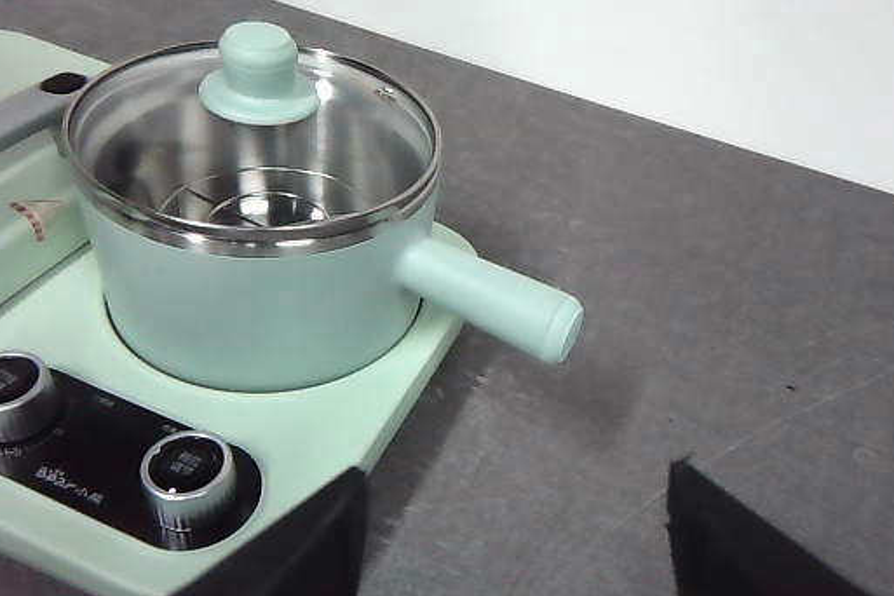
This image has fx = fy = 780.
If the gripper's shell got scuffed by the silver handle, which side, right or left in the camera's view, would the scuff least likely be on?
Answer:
right
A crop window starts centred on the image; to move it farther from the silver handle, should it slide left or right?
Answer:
right
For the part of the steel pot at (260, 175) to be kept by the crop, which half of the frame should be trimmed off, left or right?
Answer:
right
